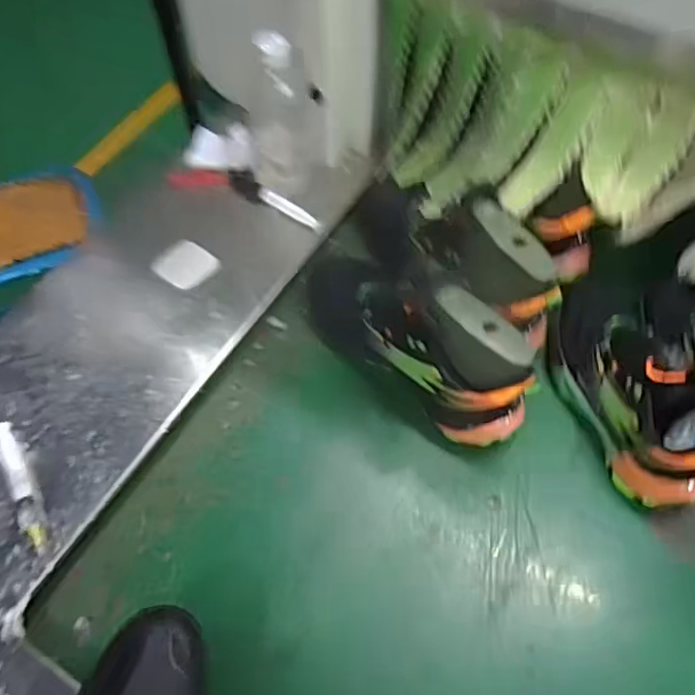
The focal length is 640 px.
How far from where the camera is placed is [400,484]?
627 mm

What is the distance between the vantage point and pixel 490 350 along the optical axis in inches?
21.26

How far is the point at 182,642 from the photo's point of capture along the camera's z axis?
0.476 meters

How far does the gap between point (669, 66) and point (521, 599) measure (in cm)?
47.5

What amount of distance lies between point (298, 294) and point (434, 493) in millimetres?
266

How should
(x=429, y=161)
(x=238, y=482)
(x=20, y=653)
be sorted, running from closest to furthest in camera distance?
(x=20, y=653), (x=238, y=482), (x=429, y=161)

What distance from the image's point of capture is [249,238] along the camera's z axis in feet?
2.435

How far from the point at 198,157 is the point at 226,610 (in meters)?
0.522

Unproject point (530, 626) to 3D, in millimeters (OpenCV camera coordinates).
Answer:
(158, 241, 551)

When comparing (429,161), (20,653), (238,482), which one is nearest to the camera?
(20,653)

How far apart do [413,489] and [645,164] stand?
37.8 centimetres

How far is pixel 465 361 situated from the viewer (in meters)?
0.563

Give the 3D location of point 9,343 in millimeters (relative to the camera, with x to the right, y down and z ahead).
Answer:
(-352, -4, 671)

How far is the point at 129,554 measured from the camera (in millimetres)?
584

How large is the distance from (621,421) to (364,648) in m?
0.306

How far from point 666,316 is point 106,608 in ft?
1.978

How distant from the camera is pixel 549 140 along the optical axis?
62.2 centimetres

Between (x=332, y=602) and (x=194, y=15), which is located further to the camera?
(x=194, y=15)

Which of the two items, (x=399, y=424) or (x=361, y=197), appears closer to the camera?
(x=399, y=424)

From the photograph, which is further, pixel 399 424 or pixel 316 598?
pixel 399 424

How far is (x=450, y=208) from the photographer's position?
619 millimetres

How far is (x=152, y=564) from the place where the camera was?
579 mm

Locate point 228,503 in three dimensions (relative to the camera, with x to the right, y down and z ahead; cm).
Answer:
(-11.5, 15.0, 61.5)
